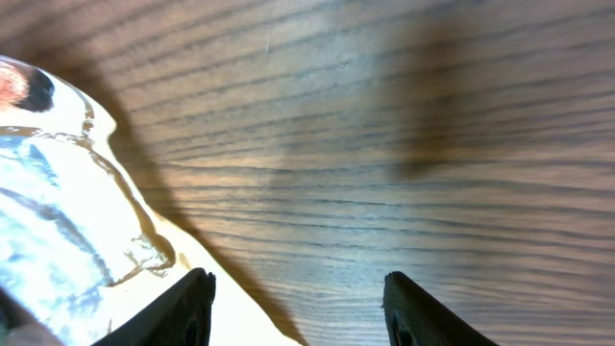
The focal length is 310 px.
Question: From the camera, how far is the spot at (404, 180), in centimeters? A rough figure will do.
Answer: Around 12cm.

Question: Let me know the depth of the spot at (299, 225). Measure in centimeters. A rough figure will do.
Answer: It's 14cm away.

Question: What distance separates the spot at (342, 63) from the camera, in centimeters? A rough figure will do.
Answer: Approximately 11cm.

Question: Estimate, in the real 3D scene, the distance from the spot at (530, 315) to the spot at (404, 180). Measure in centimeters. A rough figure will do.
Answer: About 8cm, straight-line.

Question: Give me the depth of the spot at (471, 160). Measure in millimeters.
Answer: About 108mm.

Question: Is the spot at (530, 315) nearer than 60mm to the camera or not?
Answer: no

